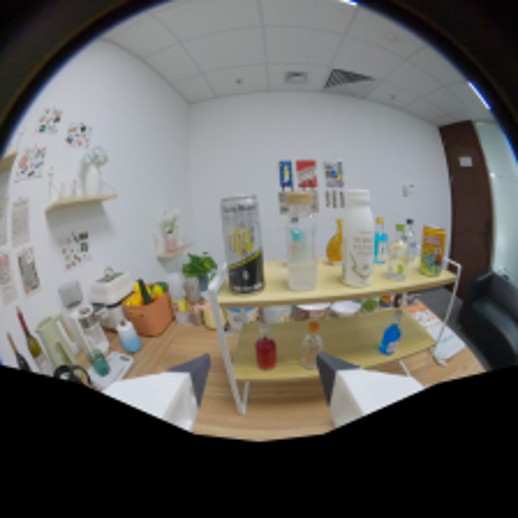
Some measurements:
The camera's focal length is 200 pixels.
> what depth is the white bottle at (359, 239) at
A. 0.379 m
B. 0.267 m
B
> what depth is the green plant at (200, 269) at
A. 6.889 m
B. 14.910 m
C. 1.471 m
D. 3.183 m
C
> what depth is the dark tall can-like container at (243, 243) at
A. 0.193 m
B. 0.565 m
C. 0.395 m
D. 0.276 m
D
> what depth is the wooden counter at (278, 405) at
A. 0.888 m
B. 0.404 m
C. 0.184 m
B
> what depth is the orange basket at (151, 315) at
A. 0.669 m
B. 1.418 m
A
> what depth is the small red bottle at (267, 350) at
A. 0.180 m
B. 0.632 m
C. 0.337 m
C
